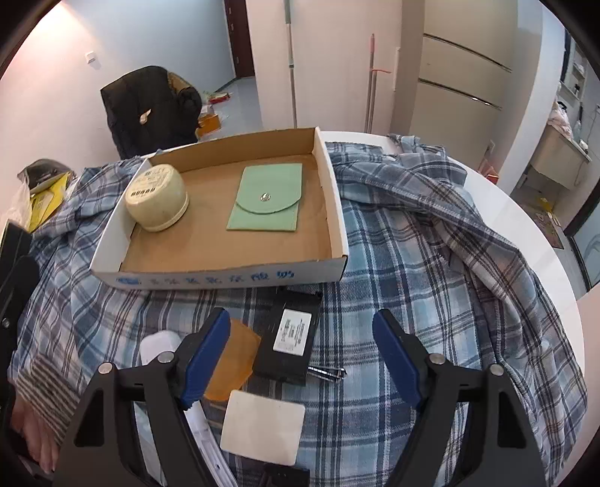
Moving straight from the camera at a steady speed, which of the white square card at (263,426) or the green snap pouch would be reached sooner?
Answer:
The white square card
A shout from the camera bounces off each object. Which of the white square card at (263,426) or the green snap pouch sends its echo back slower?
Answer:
The green snap pouch
